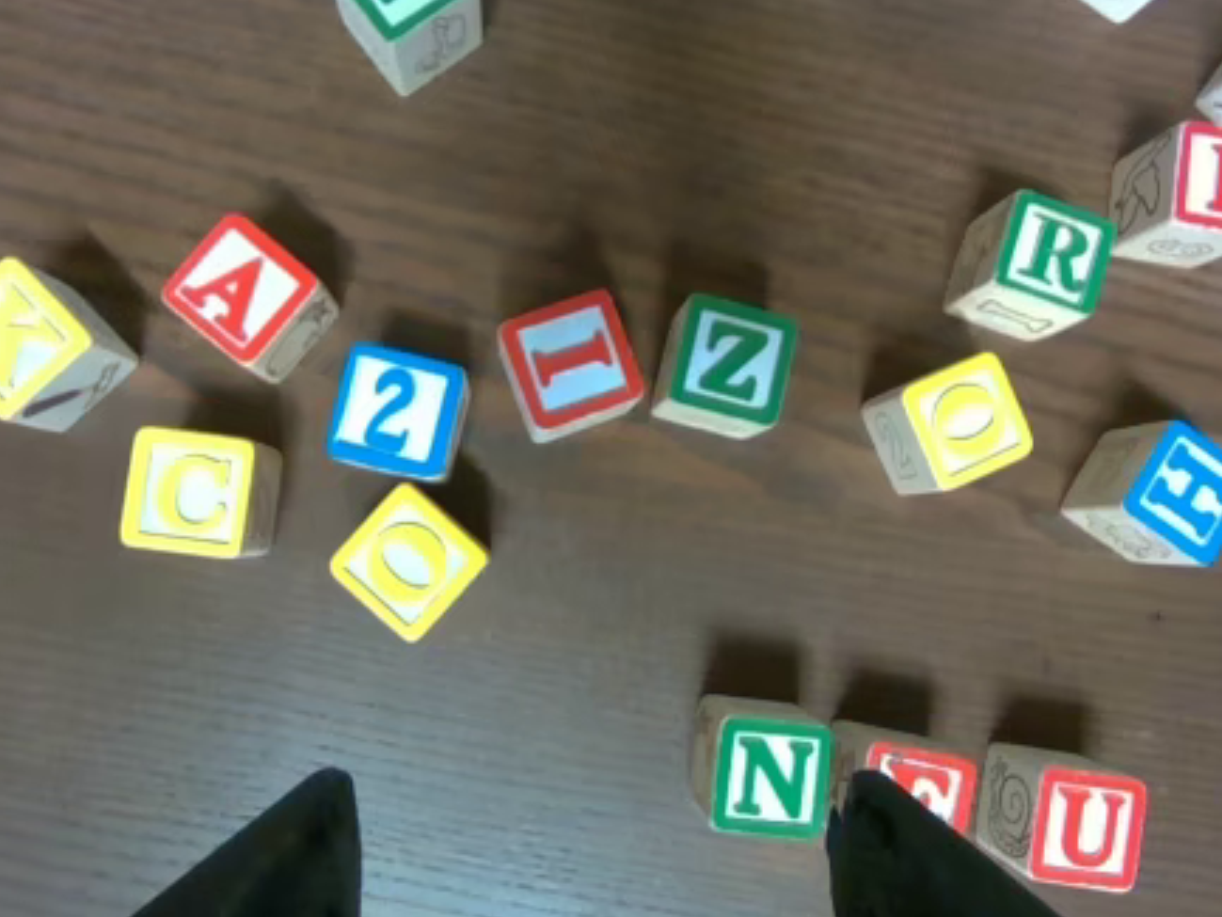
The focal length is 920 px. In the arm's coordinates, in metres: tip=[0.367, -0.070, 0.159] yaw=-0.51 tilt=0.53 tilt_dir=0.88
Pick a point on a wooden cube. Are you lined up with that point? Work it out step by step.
Wooden cube: pixel (201, 495)
Spot straight below the gripper: (522, 657)
Gap right in the picture ≈ -0.080 m
Gap up in the picture ≈ 0.043 m
Picture right, in the arm's axes = (cos(yaw), sin(yaw)) = (cos(-0.51), sin(-0.51)) = (0.873, -0.488)
Picture up, in the arm's axes = (-sin(yaw), cos(yaw)) = (0.488, 0.873)
Move = gap right · picture right + gap up · picture up = -0.080 · (0.873, -0.488) + 0.043 · (0.488, 0.873) = (-0.049, 0.077) m
Goal = tip + move = (0.367, -0.070) + (-0.049, 0.077) = (0.318, 0.007) m
Distance to move = √((-0.049)² + 0.077²) = 0.091 m
Lined up (within 0.02 m)? 0.091 ≥ 0.02, so no
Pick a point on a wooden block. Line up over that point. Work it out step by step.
Wooden block: pixel (246, 292)
Spot straight below the gripper: (522, 657)
Gap right in the picture ≈ -0.071 m
Gap up in the picture ≈ 0.094 m
Picture right, in the arm's axes = (cos(yaw), sin(yaw)) = (cos(-0.51), sin(-0.51)) = (0.873, -0.488)
Picture up, in the arm's axes = (-sin(yaw), cos(yaw)) = (0.488, 0.873)
Move = gap right · picture right + gap up · picture up = -0.071 · (0.873, -0.488) + 0.094 · (0.488, 0.873) = (-0.016, 0.117) m
Goal = tip + move = (0.367, -0.070) + (-0.016, 0.117) = (0.351, 0.047) m
Distance to move = √((-0.016)² + 0.117²) = 0.118 m
Lined up already (within 0.02 m)? 0.118 ≥ 0.02, so no
